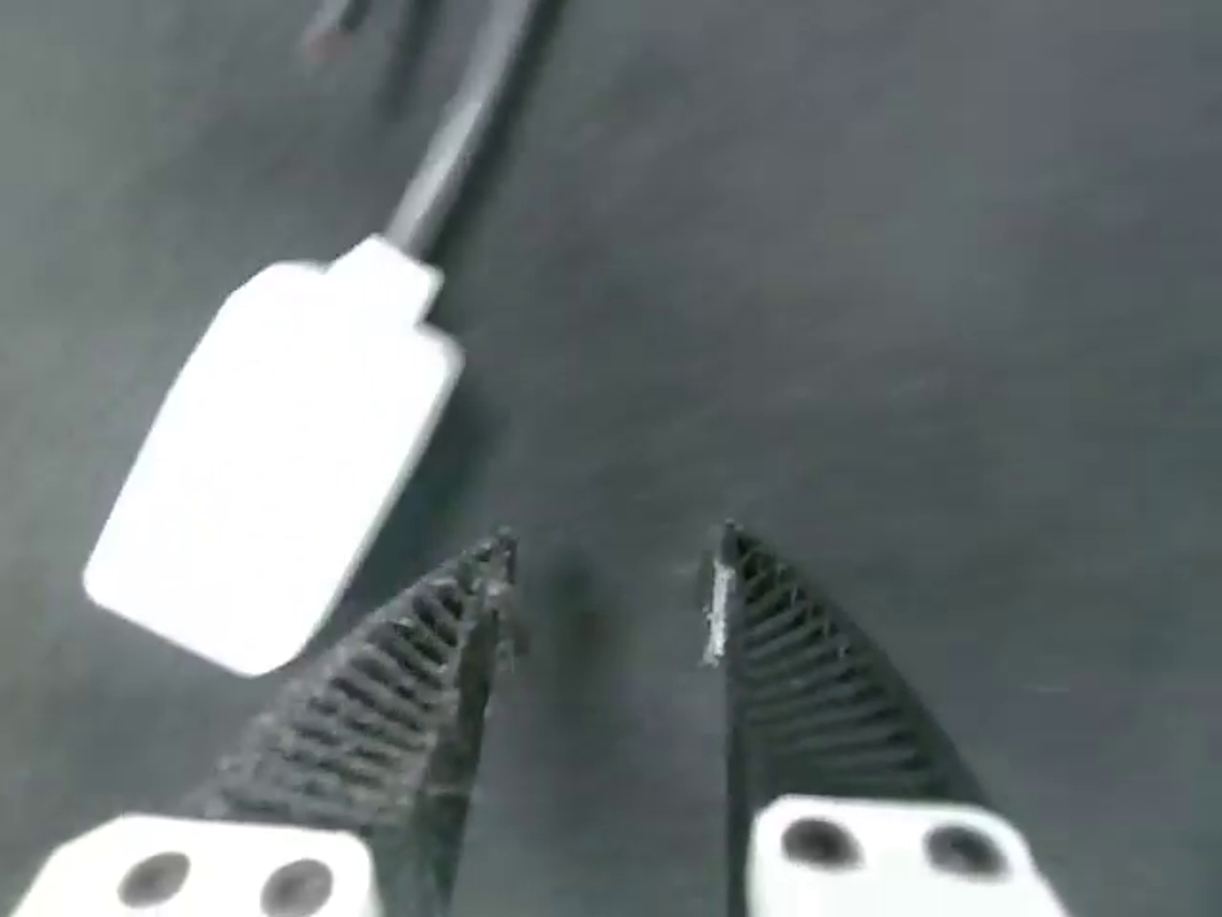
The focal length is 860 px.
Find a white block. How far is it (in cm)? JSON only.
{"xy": [270, 469], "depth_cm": 11.8}
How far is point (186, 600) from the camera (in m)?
0.120
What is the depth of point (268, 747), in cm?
8.0
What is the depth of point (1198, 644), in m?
0.140
